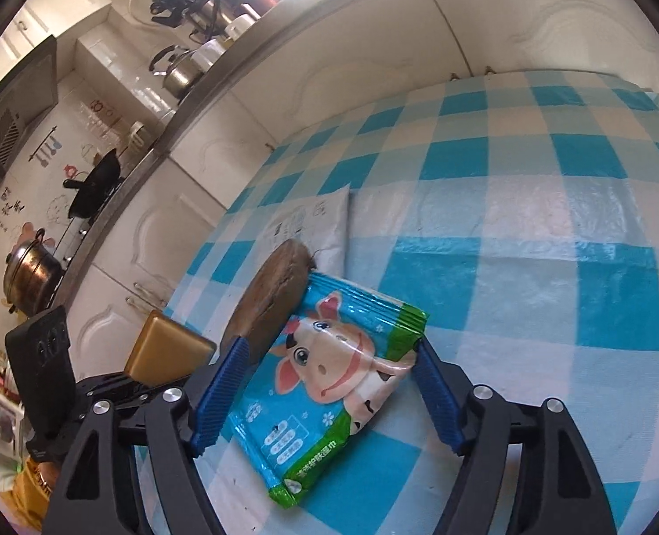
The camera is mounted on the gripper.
The point at (472, 216) lies at roughly 147 mm from the camera.
The depth at the point at (305, 444) is 106 mm.
The point at (406, 110) has a depth from the camera of 283 mm.
The point at (504, 392) appears at a camera distance of 86 mm.
The point at (177, 65) has a depth from the camera of 611 mm.
